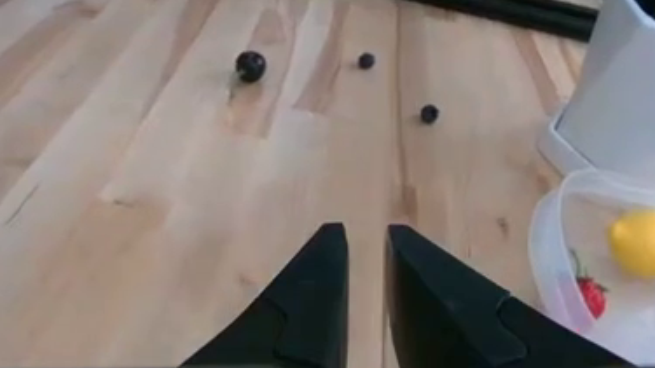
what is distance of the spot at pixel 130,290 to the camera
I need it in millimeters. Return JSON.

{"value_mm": 294}

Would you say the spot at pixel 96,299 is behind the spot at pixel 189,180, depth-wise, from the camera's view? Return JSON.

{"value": false}

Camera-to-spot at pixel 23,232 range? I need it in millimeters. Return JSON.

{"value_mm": 306}

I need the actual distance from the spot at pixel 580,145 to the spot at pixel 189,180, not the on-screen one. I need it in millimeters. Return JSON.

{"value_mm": 293}

